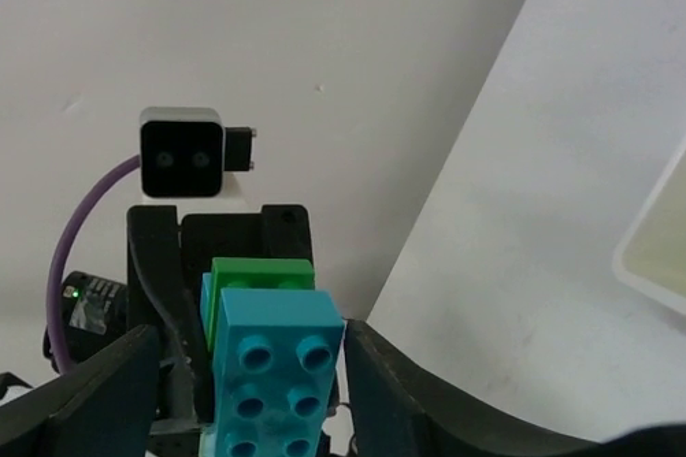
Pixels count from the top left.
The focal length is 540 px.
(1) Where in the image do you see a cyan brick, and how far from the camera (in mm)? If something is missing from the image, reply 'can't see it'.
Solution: (275,411), 152 mm
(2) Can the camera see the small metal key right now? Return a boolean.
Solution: False
